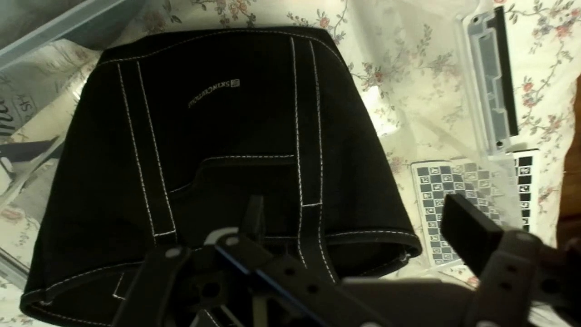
the point at (125, 276) depth (from camera): 395 millimeters.
the point at (431, 81) depth estimate: 518 millimeters.
the point at (232, 161) camera distance: 338 millimeters.
